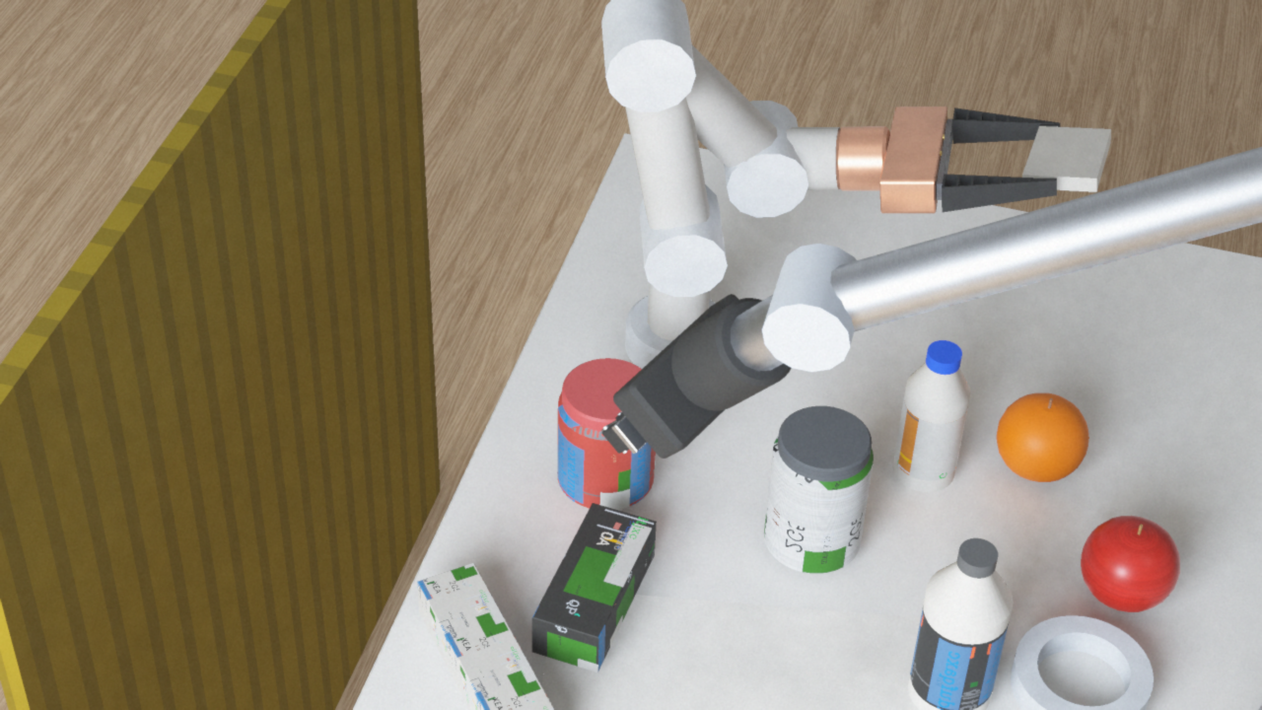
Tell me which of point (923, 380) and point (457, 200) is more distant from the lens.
point (457, 200)
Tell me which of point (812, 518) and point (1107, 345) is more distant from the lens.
point (1107, 345)
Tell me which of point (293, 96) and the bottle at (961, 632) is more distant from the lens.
point (293, 96)
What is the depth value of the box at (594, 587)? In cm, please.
175
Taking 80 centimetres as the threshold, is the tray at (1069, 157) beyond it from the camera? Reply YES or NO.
YES.
